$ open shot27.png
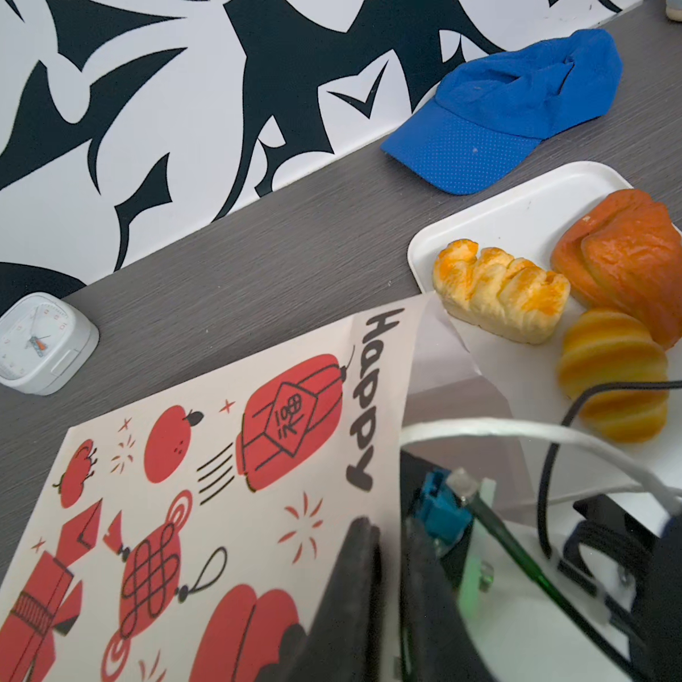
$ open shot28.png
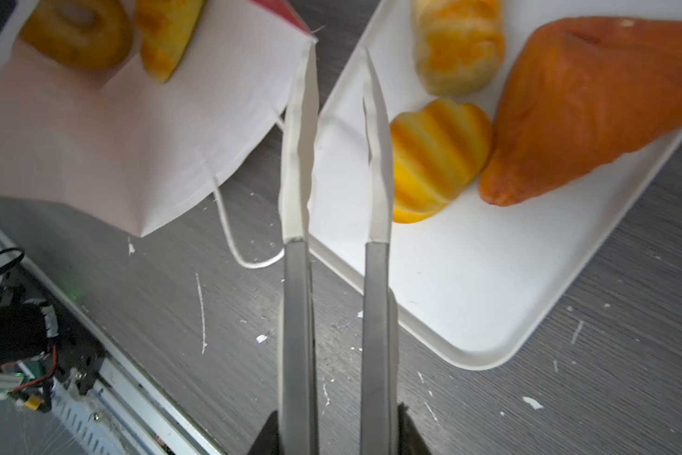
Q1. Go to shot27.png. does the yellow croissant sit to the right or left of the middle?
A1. right

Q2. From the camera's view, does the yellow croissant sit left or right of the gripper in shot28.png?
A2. left

